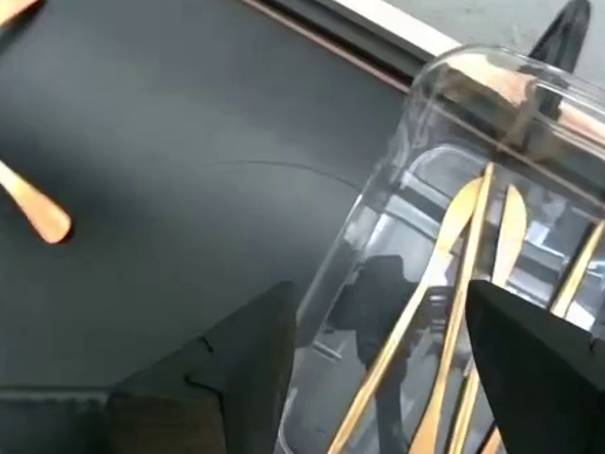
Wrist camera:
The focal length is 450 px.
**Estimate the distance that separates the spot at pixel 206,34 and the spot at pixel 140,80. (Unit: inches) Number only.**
2

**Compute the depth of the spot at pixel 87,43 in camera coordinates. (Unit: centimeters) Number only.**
33

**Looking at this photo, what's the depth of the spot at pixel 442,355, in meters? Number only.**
0.27

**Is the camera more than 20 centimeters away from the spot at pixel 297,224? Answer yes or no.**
yes

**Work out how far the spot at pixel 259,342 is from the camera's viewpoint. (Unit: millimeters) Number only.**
75

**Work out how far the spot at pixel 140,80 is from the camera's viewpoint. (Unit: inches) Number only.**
13

